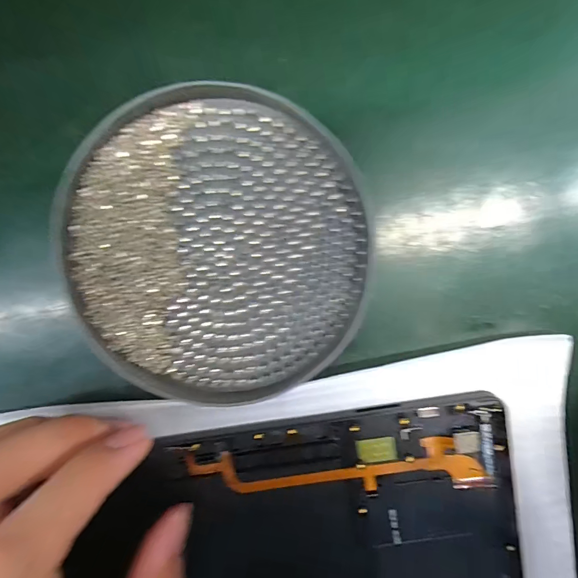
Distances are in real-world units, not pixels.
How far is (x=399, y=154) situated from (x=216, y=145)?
0.735 metres

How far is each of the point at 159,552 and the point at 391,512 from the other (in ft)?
0.321

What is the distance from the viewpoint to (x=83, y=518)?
0.112 meters

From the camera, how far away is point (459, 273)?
0.478 ft

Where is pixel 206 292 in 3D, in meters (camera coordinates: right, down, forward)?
(-0.032, 0.001, 0.138)

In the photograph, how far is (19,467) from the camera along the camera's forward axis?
0.118 meters

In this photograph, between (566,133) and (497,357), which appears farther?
(566,133)

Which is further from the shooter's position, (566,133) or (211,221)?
(566,133)

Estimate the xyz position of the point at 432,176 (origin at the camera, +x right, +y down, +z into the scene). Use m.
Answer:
(0.313, -0.246, 0.765)

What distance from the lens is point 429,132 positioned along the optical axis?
0.748 metres

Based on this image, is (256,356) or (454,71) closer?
(256,356)

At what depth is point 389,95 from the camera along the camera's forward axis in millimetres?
742

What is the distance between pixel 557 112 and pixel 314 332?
0.774 meters

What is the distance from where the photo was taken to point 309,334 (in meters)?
0.140

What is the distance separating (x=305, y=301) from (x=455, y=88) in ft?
2.559

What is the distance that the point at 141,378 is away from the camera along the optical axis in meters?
0.133

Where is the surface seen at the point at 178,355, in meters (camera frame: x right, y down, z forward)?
(-0.045, 0.027, 0.142)

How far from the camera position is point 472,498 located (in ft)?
0.501

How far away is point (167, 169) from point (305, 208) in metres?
0.054

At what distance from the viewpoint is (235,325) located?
0.140 metres

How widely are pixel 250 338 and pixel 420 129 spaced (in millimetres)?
769
